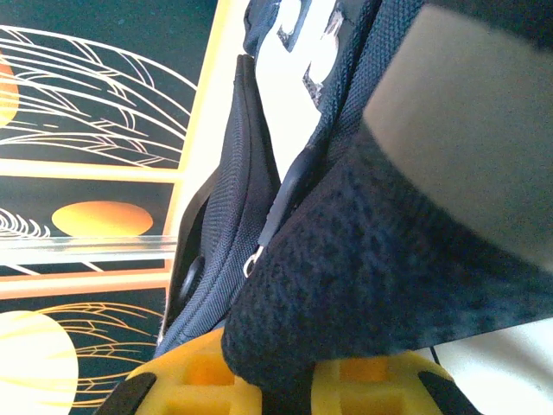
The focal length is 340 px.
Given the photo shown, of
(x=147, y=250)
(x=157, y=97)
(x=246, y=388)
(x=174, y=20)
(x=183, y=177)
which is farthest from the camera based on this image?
(x=147, y=250)

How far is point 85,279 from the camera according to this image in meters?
0.703

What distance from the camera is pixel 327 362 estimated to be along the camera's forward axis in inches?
2.58

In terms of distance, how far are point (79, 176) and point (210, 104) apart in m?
0.258

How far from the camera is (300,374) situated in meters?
0.063

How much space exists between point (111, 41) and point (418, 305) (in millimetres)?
409

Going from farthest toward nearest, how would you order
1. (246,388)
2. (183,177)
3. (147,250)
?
(147,250) > (183,177) > (246,388)

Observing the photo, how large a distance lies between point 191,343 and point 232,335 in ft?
0.053

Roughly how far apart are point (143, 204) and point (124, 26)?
14.14 inches

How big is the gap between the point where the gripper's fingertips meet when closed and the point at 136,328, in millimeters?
697

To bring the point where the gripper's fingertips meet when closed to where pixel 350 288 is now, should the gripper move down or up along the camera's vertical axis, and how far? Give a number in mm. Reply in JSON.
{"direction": "up", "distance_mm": 22}

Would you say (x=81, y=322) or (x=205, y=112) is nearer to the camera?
(x=205, y=112)

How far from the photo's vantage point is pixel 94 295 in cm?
69.6

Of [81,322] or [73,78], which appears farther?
[81,322]

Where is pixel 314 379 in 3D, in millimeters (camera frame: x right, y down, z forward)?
(7, 31, 62)

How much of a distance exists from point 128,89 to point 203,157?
16.3 cm

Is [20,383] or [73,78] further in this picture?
[20,383]

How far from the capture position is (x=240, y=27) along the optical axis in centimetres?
36.0

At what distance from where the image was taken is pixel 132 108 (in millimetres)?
438

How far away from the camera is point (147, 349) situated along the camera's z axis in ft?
2.234

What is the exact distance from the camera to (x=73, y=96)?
0.406m

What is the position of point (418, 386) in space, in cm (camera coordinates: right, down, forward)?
(2.4, 3.0, 5.8)

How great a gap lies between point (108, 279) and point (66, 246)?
0.107m

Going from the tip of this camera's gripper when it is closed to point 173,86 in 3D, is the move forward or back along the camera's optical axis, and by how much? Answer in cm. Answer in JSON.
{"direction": "forward", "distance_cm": 32.6}

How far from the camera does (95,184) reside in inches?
22.16

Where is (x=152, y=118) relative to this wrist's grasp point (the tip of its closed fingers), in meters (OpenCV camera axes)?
(-0.169, -0.160, 0.366)

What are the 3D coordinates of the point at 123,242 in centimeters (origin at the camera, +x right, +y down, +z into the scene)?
(-33.1, 6.8, 74.0)
